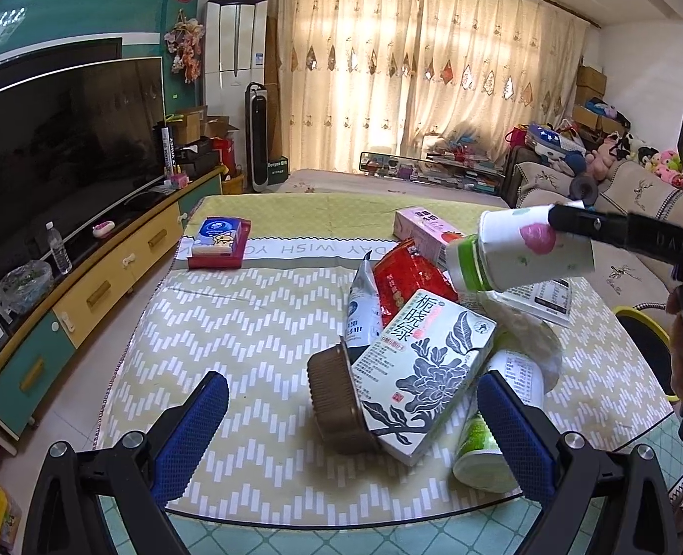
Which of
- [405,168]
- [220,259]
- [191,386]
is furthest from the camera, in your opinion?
[405,168]

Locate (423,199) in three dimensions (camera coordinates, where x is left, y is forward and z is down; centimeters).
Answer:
(-14.2, 50.9, -13.8)

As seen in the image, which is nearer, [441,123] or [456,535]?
[456,535]

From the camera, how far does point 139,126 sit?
1.382 m

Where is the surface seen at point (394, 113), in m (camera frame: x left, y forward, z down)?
(-0.481, 2.539, -1.539)

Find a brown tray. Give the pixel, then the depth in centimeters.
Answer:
(333, 396), 17.4 centimeters

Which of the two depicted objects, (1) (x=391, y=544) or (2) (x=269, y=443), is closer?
(1) (x=391, y=544)

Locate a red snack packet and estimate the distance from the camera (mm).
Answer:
(408, 280), 290 mm

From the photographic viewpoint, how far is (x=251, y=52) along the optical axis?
1910mm

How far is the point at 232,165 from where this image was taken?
2186mm

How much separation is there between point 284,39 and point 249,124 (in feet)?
3.266

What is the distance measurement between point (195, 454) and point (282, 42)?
3.065 meters

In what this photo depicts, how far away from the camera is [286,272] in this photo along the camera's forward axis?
34.9 centimetres

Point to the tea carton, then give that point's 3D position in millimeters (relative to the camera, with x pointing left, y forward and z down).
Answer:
(423,374), at (-55, 194, 65)

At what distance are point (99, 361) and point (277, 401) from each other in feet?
4.536

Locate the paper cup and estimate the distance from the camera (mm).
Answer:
(523, 256), 201 mm

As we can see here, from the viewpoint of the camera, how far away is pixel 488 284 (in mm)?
227

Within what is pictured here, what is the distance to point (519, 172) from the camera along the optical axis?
77.80 inches

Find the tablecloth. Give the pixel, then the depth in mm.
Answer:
[251, 332], 270 mm

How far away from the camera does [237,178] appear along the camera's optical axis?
2.203 m

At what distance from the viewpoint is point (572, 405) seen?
0.205 metres

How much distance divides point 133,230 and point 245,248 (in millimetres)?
1298
